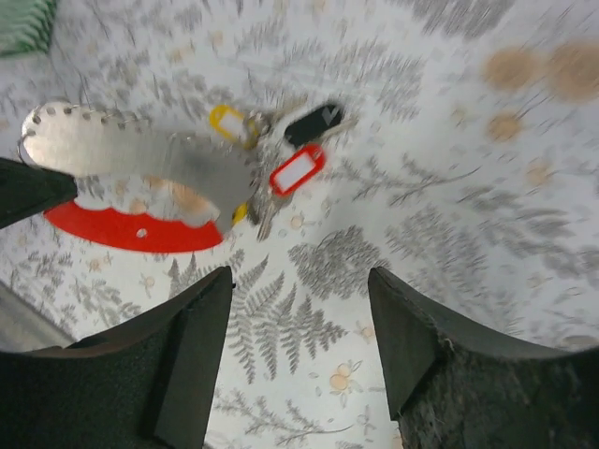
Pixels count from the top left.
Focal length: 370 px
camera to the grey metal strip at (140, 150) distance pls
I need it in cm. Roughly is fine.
24 centimeters
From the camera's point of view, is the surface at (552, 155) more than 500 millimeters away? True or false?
False
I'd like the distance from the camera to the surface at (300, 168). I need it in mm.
276 millimeters
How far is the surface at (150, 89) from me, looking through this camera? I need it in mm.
325 millimeters
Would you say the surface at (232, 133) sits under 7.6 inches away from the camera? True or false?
False
